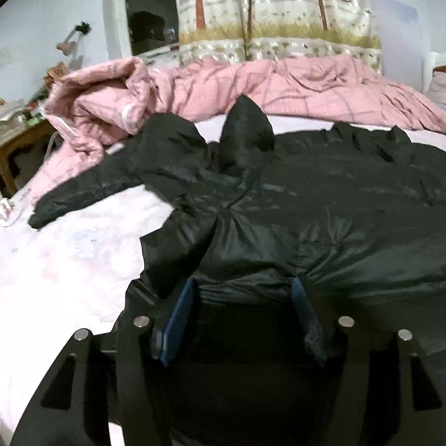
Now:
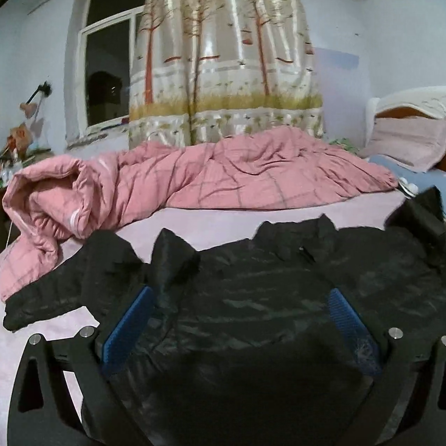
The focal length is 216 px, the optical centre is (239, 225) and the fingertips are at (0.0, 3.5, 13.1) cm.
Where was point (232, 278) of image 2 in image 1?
[314, 157]
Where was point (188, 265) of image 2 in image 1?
[268, 136]
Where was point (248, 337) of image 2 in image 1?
[345, 204]
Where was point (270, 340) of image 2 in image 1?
[368, 208]
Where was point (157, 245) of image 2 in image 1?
[234, 109]
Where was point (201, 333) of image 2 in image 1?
[291, 192]
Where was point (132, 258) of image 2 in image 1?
[197, 135]
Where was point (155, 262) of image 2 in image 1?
[232, 124]
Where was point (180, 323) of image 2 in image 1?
[264, 182]
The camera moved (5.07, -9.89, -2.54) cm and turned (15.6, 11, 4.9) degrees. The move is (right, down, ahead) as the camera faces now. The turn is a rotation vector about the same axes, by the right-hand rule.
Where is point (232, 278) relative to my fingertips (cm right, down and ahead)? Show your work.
Same point in image 1: (314, 157)
Lens distortion: too large to triangulate
Estimated depth: about 31.3 cm
Right of the camera: about -1.0 cm
Down from the camera: about 7.9 cm
From the fingertips = (right, down, depth) - fingertips = (-1.0, 7.9, 31.3) - (0.0, 3.5, 13.1) = (-1.0, 4.4, 18.2) cm
Between the fingers? no
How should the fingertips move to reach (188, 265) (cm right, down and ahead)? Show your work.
Same point in image 1: (268, 136)
Lens distortion: too large to triangulate
Estimated depth: about 30.1 cm
Right of the camera: about -7.3 cm
Down from the camera: about 5.8 cm
From the fingertips = (right, down, depth) - fingertips = (-7.3, 5.8, 30.1) - (0.0, 3.5, 13.1) = (-7.3, 2.3, 17.0) cm
Between the fingers? no
